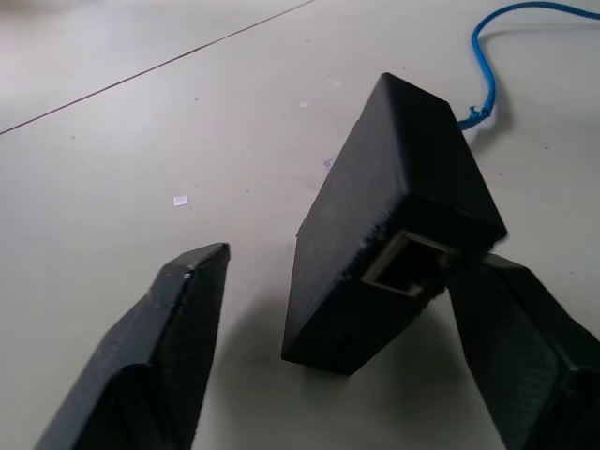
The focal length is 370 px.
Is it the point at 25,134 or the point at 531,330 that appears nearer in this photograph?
the point at 531,330

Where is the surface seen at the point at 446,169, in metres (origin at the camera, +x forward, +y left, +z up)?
(0.064, -0.025, 0.010)

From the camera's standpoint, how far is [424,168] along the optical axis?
61 millimetres

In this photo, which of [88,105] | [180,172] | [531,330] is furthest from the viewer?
[88,105]

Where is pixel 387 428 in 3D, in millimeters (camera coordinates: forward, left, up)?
(83, -20, -46)

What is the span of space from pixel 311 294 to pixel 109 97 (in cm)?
18.2

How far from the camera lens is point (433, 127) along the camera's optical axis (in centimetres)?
7.2

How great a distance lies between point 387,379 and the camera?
0.091 meters

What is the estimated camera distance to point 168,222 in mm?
129

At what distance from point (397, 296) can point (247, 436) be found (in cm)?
4.7

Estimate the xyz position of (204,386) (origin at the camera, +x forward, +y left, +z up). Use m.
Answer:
(0.080, 0.021, -0.035)

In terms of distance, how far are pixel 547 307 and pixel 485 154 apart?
11.1cm

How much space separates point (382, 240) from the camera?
6.1cm

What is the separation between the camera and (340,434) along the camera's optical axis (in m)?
0.083

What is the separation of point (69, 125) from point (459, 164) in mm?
185

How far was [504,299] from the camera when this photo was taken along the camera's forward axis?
0.236 feet

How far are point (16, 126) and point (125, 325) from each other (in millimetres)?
170

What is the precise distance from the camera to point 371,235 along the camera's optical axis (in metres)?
0.062

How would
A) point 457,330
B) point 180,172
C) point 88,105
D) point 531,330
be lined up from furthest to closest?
1. point 88,105
2. point 180,172
3. point 457,330
4. point 531,330

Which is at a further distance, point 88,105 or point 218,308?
point 88,105

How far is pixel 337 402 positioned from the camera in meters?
0.088

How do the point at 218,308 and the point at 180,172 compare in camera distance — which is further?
the point at 180,172
